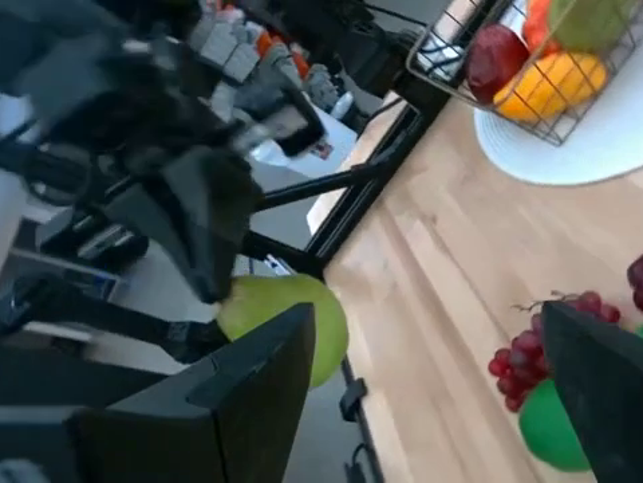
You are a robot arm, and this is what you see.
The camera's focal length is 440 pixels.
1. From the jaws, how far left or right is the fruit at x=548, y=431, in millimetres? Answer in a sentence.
To line the gripper up with the fruit at x=548, y=431, it needs to move 110 millimetres right.
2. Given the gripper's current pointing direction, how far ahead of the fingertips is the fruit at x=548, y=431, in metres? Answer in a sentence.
Projected onto the approach axis, the distance from the fingertips to the fruit at x=548, y=431 comes to 0.154 metres.
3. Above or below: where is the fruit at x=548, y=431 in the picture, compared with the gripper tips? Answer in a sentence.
The fruit at x=548, y=431 appears below the gripper tips in the picture.
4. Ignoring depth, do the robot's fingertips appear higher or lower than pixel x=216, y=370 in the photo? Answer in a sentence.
The robot's fingertips are higher in the photo.
